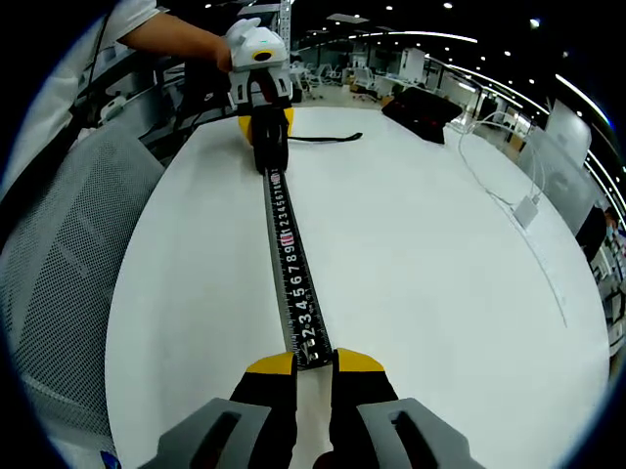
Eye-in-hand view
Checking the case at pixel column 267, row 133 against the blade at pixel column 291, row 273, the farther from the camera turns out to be the case.
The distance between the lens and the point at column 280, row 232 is 18.3 cm.
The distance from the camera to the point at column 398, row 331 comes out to 14.1 cm.
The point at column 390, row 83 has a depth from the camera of 289.9 cm.
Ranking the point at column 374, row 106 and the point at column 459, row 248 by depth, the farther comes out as the point at column 374, row 106.
